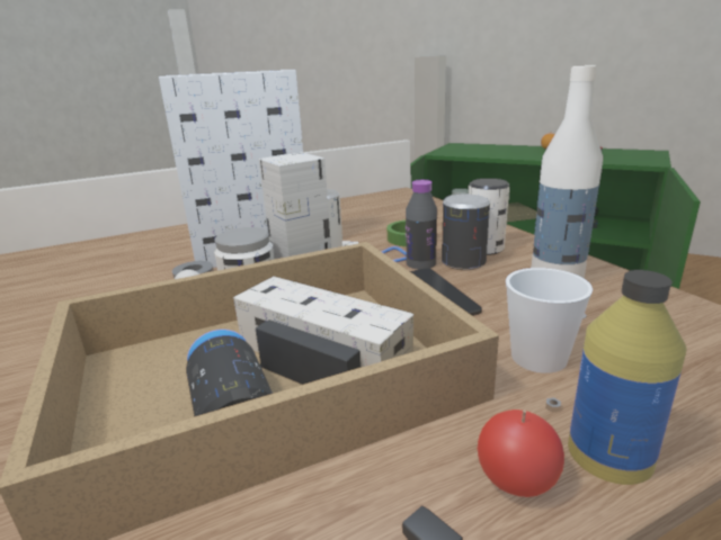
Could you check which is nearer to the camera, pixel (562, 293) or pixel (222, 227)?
pixel (562, 293)
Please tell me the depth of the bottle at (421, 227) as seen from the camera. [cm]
75.8
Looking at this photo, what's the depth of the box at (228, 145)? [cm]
76.9
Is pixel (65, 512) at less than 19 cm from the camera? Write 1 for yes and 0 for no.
0
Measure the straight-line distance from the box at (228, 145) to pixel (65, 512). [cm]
57.3
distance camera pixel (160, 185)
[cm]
103.5
